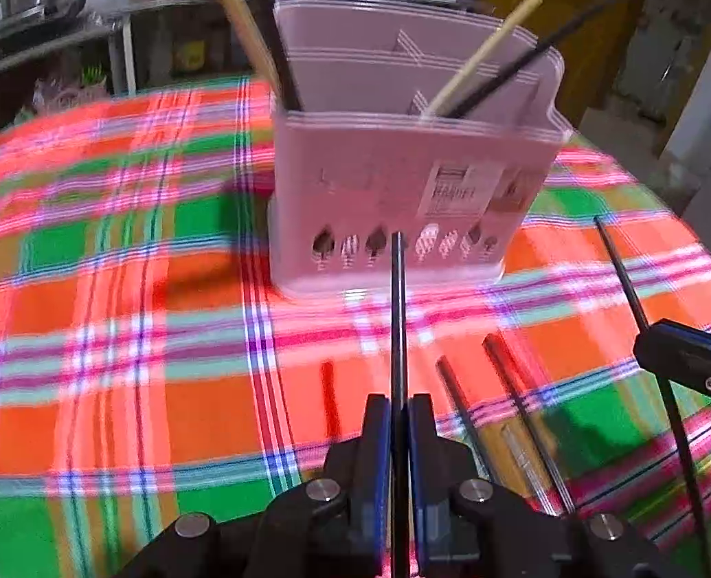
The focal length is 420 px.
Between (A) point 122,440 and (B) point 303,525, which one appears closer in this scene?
(B) point 303,525

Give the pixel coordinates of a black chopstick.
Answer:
[399, 312]

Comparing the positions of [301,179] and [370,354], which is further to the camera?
[370,354]

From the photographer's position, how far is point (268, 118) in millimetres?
383

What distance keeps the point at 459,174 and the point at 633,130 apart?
3.368 metres

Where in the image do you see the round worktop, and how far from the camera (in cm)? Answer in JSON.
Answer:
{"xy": [62, 312], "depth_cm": 20.5}

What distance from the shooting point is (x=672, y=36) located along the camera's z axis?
2.455 m

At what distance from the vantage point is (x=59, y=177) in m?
0.291

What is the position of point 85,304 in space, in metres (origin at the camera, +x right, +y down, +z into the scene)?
(-0.158, 0.008, 0.210)

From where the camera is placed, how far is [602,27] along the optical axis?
1.376 metres

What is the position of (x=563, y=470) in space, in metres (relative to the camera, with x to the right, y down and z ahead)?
(0.100, 0.090, 0.175)

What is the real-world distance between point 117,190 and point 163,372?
0.170m

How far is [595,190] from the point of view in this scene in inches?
13.94

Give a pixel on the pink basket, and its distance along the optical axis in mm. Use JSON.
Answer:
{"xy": [407, 174], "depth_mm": 187}

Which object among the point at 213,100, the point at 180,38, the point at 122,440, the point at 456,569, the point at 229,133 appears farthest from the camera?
the point at 180,38

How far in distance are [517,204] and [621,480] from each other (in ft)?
0.527

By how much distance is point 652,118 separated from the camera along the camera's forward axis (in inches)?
113.27

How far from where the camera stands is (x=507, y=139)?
0.177 metres

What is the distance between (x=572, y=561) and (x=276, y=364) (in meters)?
0.166

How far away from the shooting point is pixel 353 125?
0.528 feet
